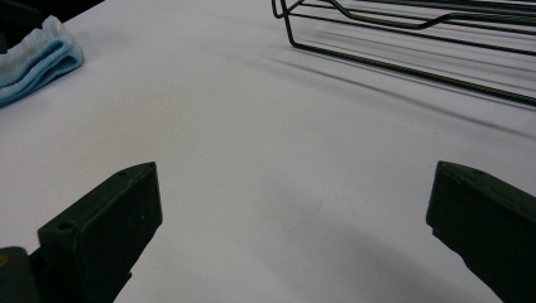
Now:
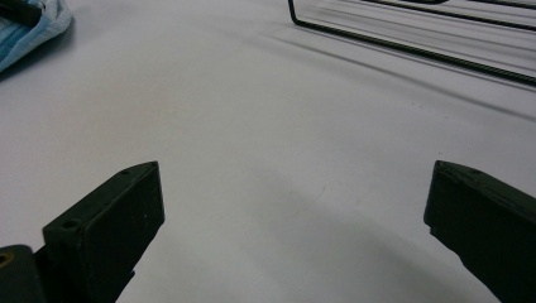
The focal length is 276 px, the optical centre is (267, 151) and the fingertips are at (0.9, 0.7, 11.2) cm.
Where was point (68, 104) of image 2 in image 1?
[79, 124]
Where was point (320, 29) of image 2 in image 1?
[316, 51]
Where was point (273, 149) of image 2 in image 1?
[274, 165]
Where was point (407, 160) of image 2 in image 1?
[401, 174]
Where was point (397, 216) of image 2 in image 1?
[392, 227]
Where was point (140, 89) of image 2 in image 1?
[147, 109]
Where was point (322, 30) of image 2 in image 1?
[319, 52]
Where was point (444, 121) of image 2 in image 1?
[433, 136]
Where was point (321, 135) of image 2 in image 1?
[319, 151]
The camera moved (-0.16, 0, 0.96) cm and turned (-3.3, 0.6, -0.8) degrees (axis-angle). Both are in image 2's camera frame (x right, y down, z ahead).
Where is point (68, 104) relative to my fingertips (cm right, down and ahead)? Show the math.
Match in image 1: (79, 124)
Lens distortion: small
With the camera's turn undone = (79, 124) rotated by (3.3, -0.6, 0.8) degrees = (74, 105)
Shift in x = 74 − 68 = 6 px, too small to triangulate
Depth ≈ 25.7 cm
Right of the camera ≈ -18.7 cm
Down from the camera ≈ -4.4 cm
Offset = (right, down, depth) − fingertips = (-18.7, -4.4, 25.7) − (0.9, 0.7, 11.2) = (-19.6, -5.1, 14.5) cm
Would the fingertips close on that exact spot? no
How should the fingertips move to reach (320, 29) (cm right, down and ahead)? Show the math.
Match in image 1: (316, 51)
Lens distortion: small
With the camera's turn undone = (316, 51) rotated by (3.3, -0.6, 0.8) degrees = (316, 34)
Shift in y = 34 − 29 = 5 px, too small to triangulate
Depth ≈ 23.8 cm
Right of the camera = (x − centre x) × depth ÷ focal length = (320 − 267) × 23.8 ÷ 276 = 4.6 cm
Down from the camera = (y − centre y) × depth ÷ focal length = (29 − 151) × 23.8 ÷ 276 = -10.5 cm
Offset = (right, down, depth) − fingertips = (4.6, -10.5, 23.8) − (0.9, 0.7, 11.2) = (3.7, -11.2, 12.6) cm
Would the fingertips close on that exact spot? no
